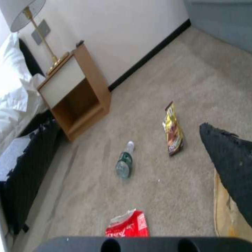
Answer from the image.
Question: The spot at (133, 117) and the tan paper scrap near (226, 210): which of them is farther from the lens?
Answer: The spot at (133, 117)

Question: Which sits closer to the camera, the spot at (133, 87) or the spot at (181, 167), in this frame?
Answer: The spot at (181, 167)

Question: Is the spot at (120, 224) in excess of 40 centimeters from the lens?
Answer: Yes

